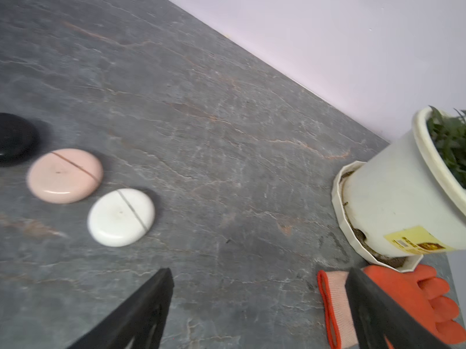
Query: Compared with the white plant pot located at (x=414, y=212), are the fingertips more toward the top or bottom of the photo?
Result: bottom
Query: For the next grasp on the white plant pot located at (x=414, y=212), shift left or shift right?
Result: right
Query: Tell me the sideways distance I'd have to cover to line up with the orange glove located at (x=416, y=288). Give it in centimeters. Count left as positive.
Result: -20.7
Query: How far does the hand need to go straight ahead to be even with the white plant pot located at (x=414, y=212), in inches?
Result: 4.2
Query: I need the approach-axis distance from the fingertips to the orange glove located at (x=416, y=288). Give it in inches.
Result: 3.9
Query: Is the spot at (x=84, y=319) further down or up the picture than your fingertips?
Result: down
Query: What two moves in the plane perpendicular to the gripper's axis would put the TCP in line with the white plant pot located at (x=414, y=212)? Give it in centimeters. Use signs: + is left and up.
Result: (-17.0, -4.9)
